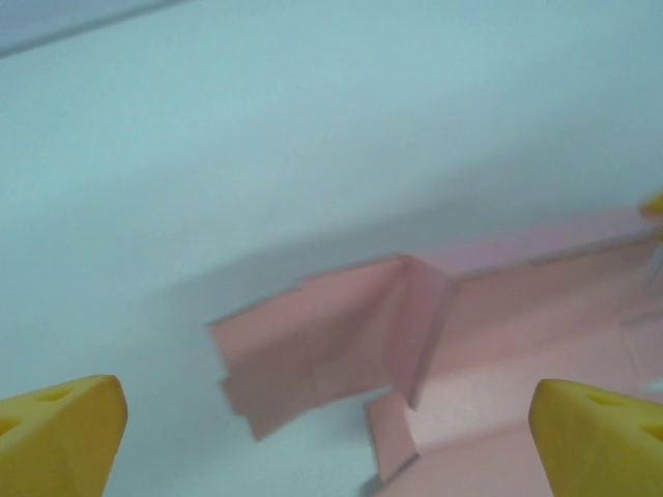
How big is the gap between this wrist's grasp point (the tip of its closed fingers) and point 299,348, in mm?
90

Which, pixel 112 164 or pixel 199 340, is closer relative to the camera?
pixel 199 340

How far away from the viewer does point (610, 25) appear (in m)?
0.403

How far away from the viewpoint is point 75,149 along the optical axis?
1.110 ft

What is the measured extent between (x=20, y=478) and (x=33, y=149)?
14.17 inches

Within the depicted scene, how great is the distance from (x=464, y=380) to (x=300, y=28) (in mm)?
360

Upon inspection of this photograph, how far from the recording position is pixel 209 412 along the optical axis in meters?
0.244

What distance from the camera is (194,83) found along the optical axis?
37.3 cm

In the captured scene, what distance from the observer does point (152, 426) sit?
241 millimetres

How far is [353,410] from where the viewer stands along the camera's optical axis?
243 millimetres

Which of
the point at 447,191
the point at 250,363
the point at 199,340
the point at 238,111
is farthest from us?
the point at 238,111

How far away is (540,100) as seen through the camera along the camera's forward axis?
358mm

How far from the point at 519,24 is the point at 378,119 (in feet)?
0.646

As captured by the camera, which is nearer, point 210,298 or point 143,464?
point 143,464

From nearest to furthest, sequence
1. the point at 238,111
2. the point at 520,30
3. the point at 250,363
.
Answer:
1. the point at 250,363
2. the point at 238,111
3. the point at 520,30

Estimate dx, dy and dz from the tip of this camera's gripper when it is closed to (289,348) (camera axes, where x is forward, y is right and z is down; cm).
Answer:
(8.5, -1.9, 0.9)

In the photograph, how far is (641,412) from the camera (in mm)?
74

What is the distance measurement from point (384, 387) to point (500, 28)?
37.1 cm

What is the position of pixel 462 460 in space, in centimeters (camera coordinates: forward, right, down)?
(22.8, 7.6, 12.0)

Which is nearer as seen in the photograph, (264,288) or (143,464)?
(143,464)

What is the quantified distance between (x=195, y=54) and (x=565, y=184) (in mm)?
352

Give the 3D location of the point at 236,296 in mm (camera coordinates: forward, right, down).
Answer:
(278, -62, 33)

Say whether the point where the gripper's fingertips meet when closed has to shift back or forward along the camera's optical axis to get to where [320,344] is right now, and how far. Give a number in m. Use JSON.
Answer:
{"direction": "forward", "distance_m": 0.092}

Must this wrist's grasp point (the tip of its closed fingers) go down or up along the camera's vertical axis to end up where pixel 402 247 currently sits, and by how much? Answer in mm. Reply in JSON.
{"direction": "up", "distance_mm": 35}

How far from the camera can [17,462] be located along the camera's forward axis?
0.207ft

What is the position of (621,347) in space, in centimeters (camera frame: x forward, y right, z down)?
(24.9, 18.2, 6.1)

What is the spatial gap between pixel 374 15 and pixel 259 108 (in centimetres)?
16.9
